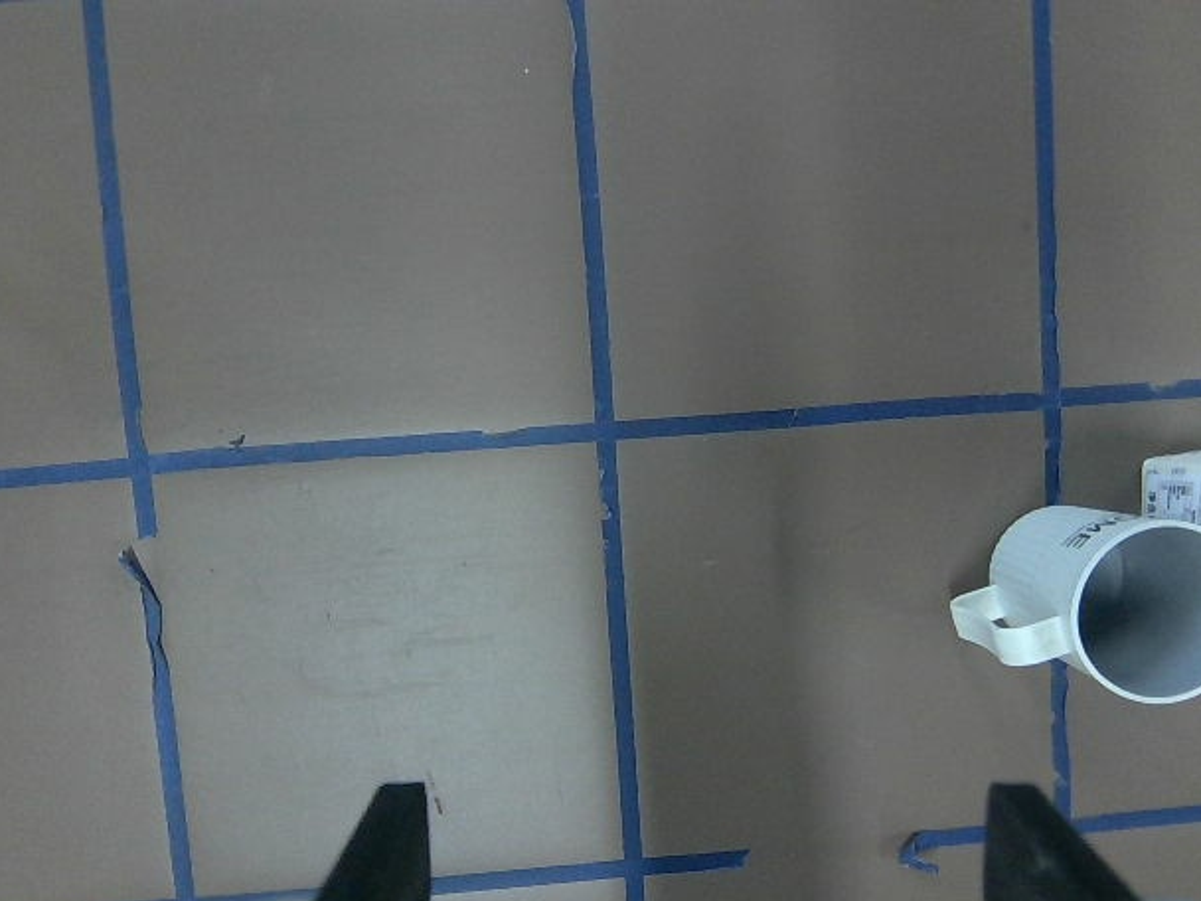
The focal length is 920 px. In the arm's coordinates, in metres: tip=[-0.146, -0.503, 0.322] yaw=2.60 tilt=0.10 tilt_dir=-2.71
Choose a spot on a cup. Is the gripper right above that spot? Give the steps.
Cup: at (1140, 601)
Spot straight below the gripper: (624, 570)
Error right in the image: about 0.263 m
Error up in the image: about -0.019 m
Image right, in the arm's axes = (cos(yaw), sin(yaw)) = (cos(2.60), sin(2.60)) = (-0.857, 0.516)
Image up, in the arm's axes = (-sin(yaw), cos(yaw)) = (-0.516, -0.857)
Move = error right * image right + error up * image up = 0.263 * (-0.857, 0.516) + (-0.019) * (-0.516, -0.857) = (-0.216, 0.152) m
New position = tip + move = (-0.146, -0.503) + (-0.216, 0.152) = (-0.362, -0.351) m
Distance to move = sqrt((-0.216)^2 + 0.152^2) = 0.264 m
Lined up (within 0.02 m)? 0.264 >= 0.02, so no
